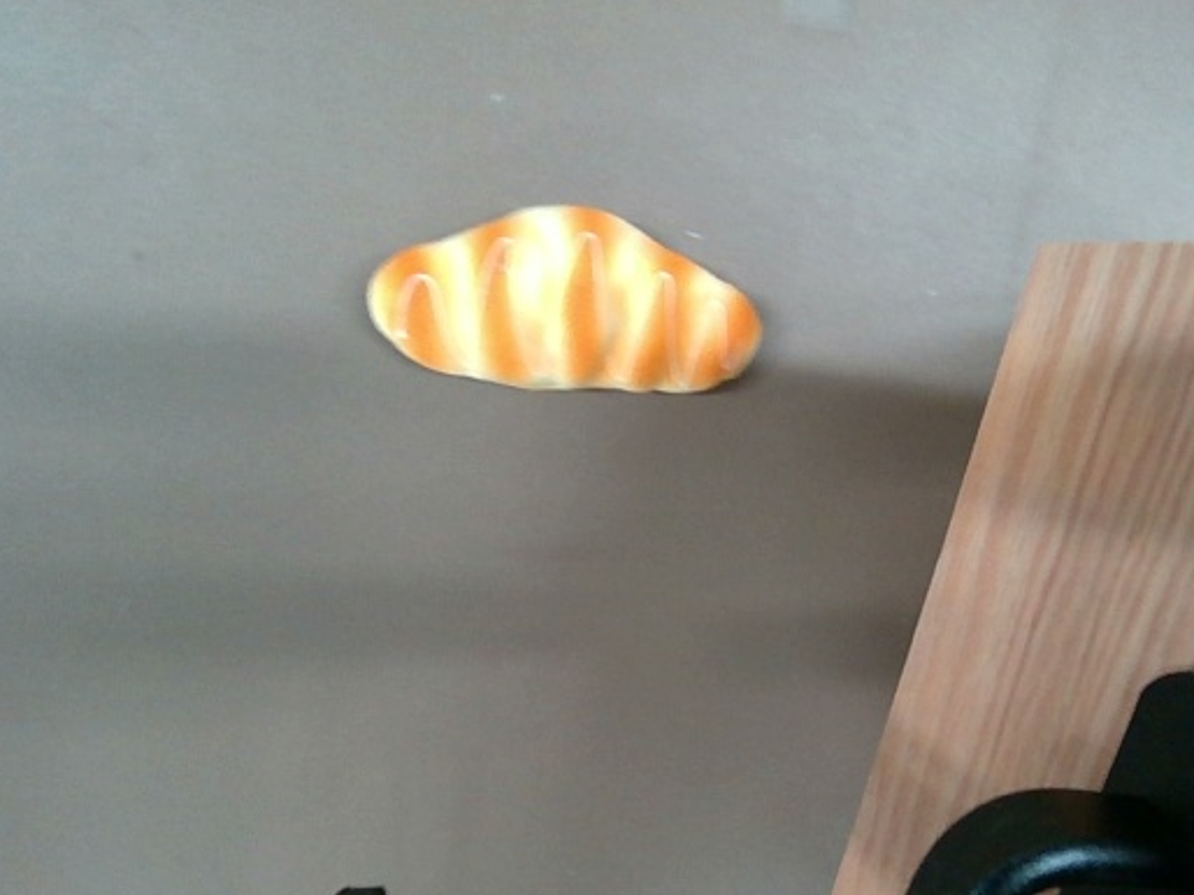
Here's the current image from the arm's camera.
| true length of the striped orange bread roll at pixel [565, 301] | 13 centimeters |
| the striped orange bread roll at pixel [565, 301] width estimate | 6 centimeters |
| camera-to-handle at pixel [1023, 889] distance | 12 centimeters |
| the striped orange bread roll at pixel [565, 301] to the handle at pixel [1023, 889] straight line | 24 centimeters |
